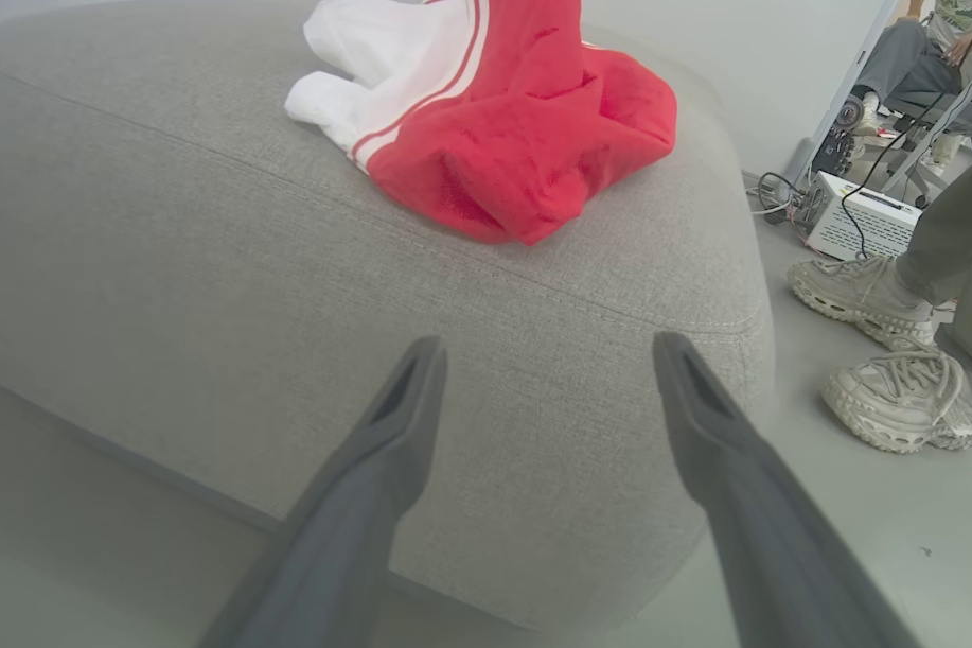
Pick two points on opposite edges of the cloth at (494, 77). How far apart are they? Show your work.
Physical span ≈ 13.6 cm
Opposite edges: (361, 169), (579, 20)
Span in pixels = sqrt((579 - 361)^2 + (169 - 20)^2) = 264 px
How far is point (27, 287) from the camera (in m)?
0.28
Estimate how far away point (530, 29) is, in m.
0.27
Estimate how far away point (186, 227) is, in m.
0.25
